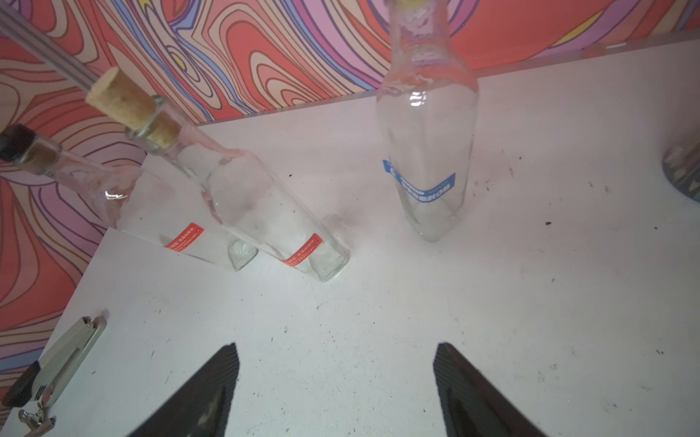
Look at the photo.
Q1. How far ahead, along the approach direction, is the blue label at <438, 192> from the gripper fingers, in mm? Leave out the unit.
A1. 135

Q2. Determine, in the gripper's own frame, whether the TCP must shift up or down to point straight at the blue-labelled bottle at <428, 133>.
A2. up

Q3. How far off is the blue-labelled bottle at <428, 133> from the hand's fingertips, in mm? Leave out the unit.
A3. 137

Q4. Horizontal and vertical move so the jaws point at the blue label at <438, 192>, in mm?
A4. 84 to the right, 13 up

